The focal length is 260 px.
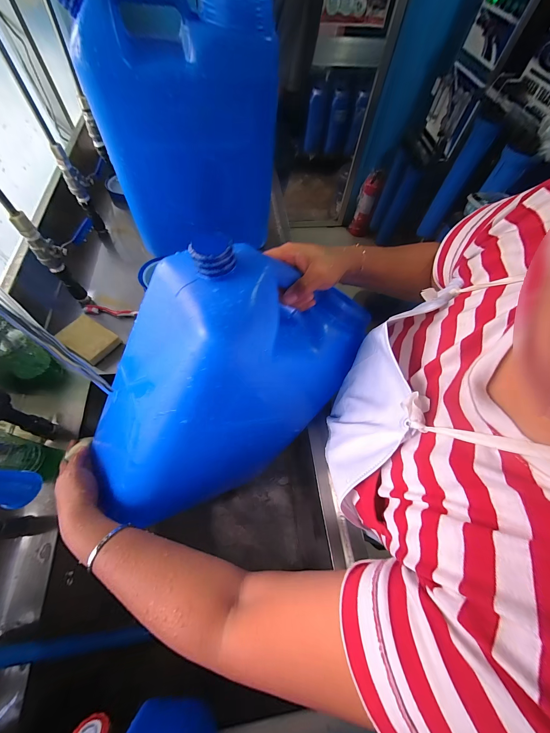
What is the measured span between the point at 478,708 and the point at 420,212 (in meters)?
2.38

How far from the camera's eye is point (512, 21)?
1017mm

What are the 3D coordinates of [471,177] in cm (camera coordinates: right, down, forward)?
(92.1, -88.4, 122.4)

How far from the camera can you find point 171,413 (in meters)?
0.26

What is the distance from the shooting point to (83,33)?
358 mm

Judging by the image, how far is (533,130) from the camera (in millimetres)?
1022

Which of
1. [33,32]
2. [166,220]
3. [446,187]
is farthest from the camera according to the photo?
[446,187]

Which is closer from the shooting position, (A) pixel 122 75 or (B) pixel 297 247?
(B) pixel 297 247

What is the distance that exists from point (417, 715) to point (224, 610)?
6.56 inches

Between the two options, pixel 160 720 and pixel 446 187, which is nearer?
pixel 160 720

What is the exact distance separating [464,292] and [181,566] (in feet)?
1.29

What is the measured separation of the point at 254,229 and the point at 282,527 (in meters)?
0.82

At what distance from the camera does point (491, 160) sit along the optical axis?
1.16 meters

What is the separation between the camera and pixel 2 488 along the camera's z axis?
14.5 centimetres

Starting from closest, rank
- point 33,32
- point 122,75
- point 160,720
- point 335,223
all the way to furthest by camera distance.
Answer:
point 160,720 < point 122,75 < point 33,32 < point 335,223

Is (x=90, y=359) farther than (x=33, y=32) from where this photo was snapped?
No

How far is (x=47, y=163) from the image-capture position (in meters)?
0.73

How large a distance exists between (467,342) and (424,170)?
1.88 meters

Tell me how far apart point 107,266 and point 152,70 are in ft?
1.67

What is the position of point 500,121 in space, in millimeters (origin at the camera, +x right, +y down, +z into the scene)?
(895, -971, 1037)

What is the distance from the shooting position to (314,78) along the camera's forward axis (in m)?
1.89

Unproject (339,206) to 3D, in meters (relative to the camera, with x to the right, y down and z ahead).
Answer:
(0.545, -1.343, 2.197)

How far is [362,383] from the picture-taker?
0.32 m
